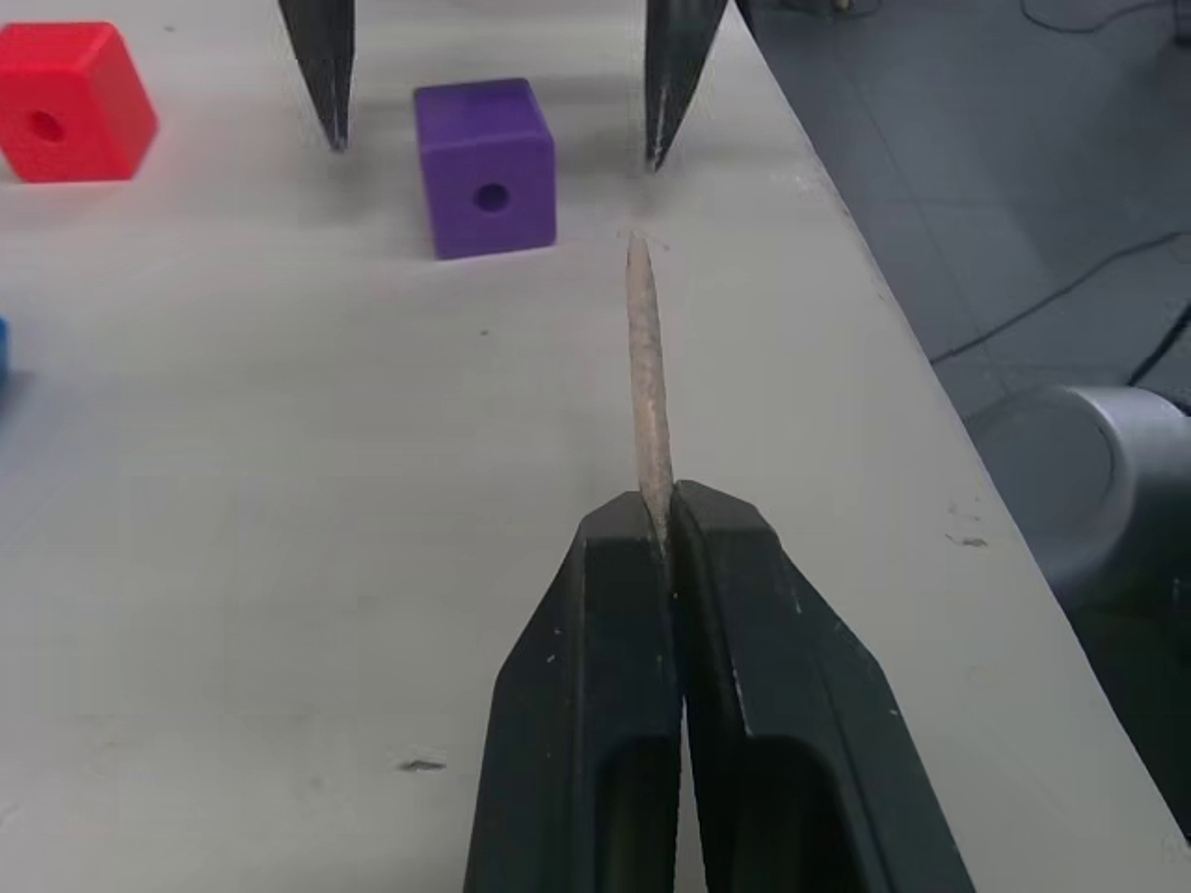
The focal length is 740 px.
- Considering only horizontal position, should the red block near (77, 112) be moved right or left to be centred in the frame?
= right
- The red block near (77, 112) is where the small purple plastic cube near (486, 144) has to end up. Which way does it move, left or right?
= left
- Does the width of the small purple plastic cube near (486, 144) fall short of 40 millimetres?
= yes
